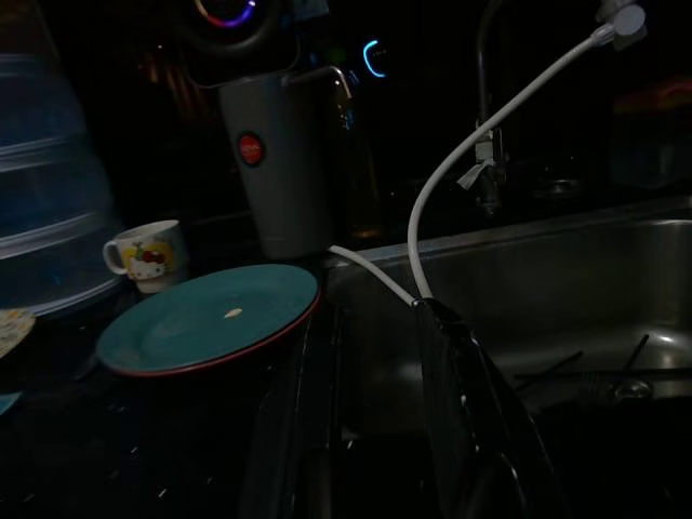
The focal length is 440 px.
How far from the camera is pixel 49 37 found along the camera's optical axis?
621mm

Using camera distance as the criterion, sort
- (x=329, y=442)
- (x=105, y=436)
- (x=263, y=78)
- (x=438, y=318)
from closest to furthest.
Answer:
(x=329, y=442) → (x=438, y=318) → (x=105, y=436) → (x=263, y=78)

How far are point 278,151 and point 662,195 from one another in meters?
0.545

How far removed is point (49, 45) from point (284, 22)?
13.68 inches

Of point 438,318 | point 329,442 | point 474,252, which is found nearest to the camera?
point 329,442

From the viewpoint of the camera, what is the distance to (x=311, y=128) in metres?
0.596

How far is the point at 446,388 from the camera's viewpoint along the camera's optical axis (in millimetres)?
79

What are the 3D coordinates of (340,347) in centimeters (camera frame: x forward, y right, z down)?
(8.6, -0.2, 1.8)

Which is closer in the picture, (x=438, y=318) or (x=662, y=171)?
(x=438, y=318)

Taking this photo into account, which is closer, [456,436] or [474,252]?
[456,436]

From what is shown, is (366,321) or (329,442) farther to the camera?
(366,321)

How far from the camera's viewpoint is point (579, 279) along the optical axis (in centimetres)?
63.6

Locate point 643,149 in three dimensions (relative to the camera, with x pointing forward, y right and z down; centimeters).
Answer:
(62.0, 41.5, -15.2)

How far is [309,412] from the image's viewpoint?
0.224 ft

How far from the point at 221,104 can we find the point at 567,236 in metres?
0.509

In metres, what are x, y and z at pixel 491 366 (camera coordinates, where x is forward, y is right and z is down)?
(0.077, 0.025, 0.019)

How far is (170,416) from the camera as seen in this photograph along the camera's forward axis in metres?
0.328

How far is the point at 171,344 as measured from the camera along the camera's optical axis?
0.442 m

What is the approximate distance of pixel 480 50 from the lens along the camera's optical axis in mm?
581

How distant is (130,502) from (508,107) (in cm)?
52.3

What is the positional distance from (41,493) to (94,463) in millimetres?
30

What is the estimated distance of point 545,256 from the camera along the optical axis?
62.9 centimetres

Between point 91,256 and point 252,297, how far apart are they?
0.272 m
